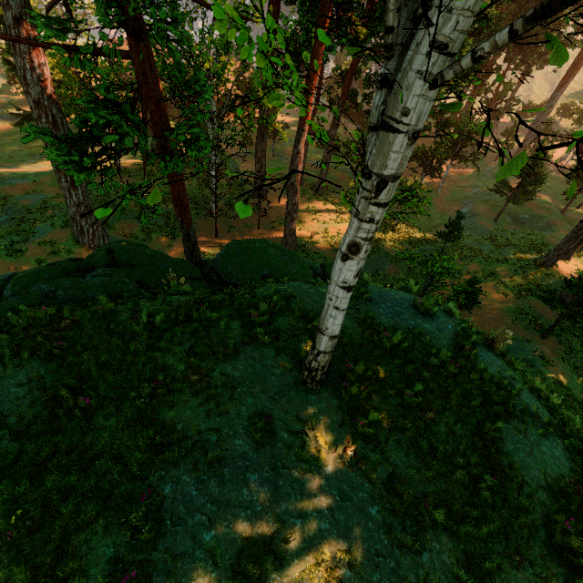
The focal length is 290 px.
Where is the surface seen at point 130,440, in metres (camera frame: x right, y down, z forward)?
(-2.61, 2.42, 4.74)

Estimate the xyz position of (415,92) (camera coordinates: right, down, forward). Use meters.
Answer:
(1.12, -1.79, 2.62)

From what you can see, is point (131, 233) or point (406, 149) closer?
point (406, 149)

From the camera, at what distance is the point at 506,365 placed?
27.5 feet

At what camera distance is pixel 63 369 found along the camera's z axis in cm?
546

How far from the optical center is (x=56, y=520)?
4000 mm

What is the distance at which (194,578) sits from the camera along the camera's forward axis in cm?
378

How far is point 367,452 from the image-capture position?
5.32 m

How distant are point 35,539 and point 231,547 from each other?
8.44 feet

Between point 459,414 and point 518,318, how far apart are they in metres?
18.5

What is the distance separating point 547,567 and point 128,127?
10.9m

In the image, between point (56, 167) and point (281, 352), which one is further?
point (56, 167)

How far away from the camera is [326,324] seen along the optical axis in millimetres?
4828

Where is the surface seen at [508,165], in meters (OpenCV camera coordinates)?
(1.10, -0.64, 1.48)

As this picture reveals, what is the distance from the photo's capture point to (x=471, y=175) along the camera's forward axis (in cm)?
4500

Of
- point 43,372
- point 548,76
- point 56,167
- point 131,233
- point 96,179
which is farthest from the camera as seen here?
point 548,76

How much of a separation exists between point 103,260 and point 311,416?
9187 millimetres

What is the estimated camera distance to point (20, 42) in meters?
7.26

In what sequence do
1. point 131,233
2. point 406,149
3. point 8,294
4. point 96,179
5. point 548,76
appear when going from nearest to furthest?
point 406,149, point 8,294, point 131,233, point 96,179, point 548,76

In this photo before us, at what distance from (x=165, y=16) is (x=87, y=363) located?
654 centimetres

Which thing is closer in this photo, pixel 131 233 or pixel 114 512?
pixel 114 512

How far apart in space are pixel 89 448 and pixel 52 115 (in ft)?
60.3

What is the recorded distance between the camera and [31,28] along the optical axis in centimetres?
1326
